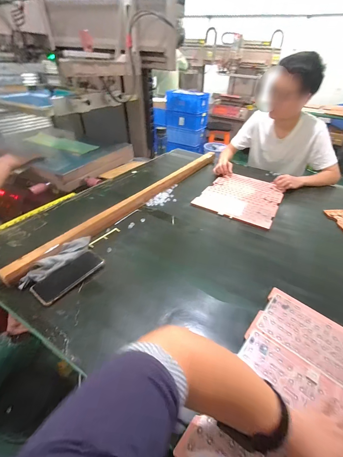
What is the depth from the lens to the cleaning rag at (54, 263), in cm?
59.1
